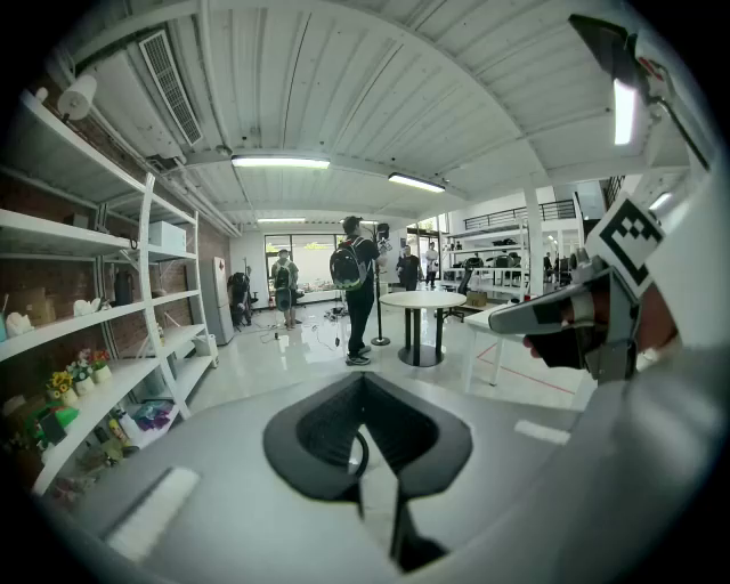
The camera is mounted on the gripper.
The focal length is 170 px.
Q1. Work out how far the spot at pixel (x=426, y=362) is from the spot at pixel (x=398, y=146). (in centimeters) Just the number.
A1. 290.3

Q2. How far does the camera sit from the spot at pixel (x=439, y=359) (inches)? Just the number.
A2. 70.4

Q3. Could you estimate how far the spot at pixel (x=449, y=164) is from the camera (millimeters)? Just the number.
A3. 2409

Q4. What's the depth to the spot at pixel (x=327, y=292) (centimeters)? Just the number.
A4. 582.2

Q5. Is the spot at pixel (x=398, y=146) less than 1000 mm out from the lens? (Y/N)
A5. N

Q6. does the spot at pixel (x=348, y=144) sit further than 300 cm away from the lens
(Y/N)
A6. N

